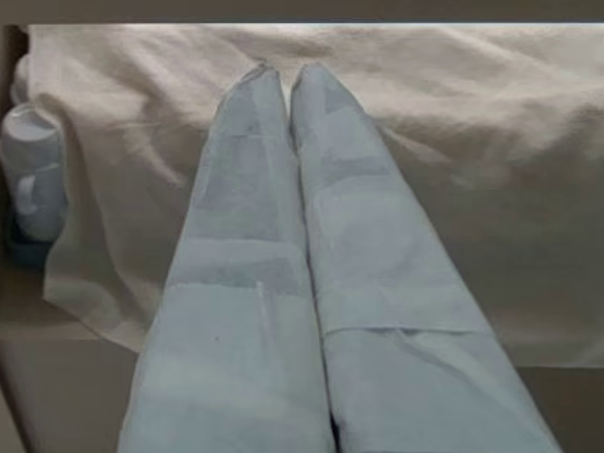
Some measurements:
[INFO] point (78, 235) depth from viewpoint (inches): 33
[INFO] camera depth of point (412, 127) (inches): 32
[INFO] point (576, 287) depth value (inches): 35
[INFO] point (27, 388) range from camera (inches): 36
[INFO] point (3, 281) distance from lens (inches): 34
